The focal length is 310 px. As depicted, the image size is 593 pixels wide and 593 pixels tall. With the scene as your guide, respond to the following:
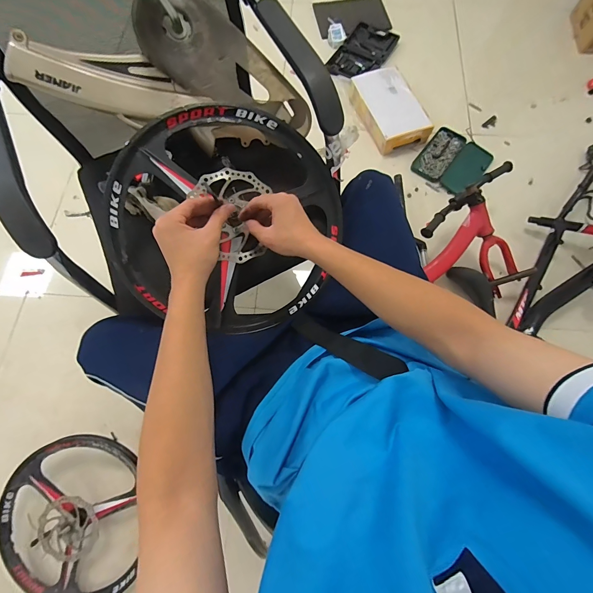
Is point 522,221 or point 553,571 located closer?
point 553,571

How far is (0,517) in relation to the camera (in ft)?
2.68

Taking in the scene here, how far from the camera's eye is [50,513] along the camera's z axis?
0.80 m

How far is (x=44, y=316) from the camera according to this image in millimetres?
1068

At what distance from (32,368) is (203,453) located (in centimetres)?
100.1

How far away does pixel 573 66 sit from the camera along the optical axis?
1303 mm

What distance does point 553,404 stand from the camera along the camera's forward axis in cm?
23.5

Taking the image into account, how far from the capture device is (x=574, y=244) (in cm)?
113.3

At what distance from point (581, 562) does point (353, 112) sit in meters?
1.45

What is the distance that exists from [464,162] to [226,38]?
1041mm

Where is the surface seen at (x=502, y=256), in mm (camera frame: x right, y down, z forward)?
(685, -133, 1046)

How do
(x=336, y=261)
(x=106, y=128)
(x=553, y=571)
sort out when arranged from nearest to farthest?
1. (x=553, y=571)
2. (x=336, y=261)
3. (x=106, y=128)

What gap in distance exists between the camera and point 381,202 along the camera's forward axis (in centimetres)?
61.8

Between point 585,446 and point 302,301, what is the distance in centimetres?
45.1

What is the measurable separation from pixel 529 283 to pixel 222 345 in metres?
0.99

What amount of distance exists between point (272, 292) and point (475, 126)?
3.599ft

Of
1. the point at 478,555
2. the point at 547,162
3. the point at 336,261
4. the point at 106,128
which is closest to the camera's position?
the point at 478,555

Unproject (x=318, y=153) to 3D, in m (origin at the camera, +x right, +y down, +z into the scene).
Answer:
(0.042, -0.274, 0.603)

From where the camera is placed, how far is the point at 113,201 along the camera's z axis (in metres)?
0.52

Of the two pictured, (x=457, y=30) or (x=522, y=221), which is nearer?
(x=522, y=221)

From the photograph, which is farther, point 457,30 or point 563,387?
point 457,30

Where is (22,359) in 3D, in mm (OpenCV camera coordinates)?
(-872, 199, 1000)

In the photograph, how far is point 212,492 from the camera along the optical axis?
0.30 metres
